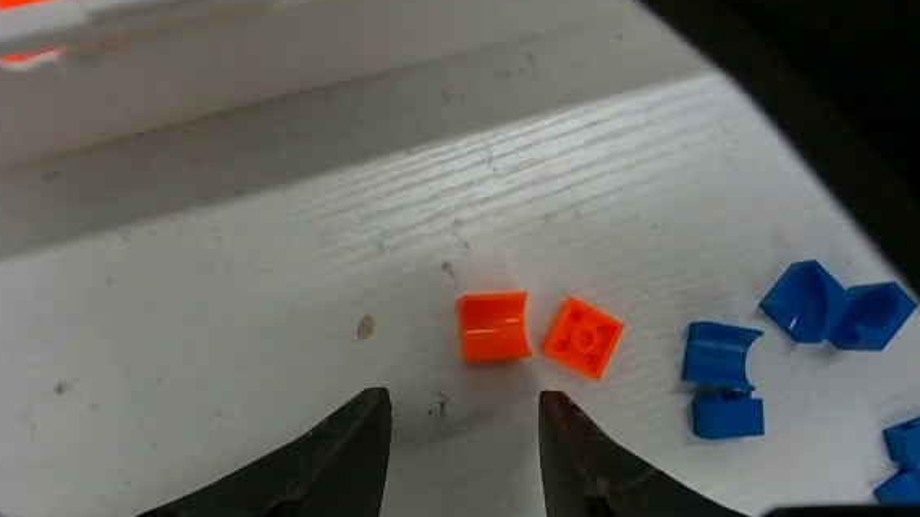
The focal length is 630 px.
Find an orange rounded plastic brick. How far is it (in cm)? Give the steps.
Position in the image: (490, 317)
Endpoints: (491, 292), (497, 361)
Apparent size = sqrt((497 - 491)**2 + (361 - 292)**2) = 69 px
Physical size ~ 1.7 cm
Depth = focal length * physical size / apparent size = 630 * 1.7 / 69 = 15.5 cm
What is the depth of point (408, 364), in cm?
15.5
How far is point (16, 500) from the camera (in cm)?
14.2
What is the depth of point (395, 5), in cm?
11.6
